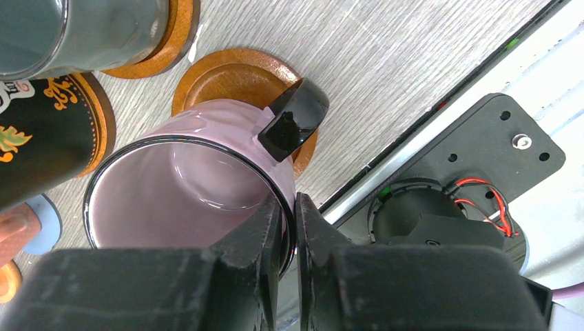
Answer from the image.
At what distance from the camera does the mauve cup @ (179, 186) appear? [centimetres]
18.2

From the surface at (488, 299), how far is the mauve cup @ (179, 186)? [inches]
6.9

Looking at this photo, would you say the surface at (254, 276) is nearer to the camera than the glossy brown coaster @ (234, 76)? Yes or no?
yes

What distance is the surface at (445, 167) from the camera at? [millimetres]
209

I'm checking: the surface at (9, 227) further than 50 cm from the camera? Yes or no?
no

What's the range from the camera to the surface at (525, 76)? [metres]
0.189

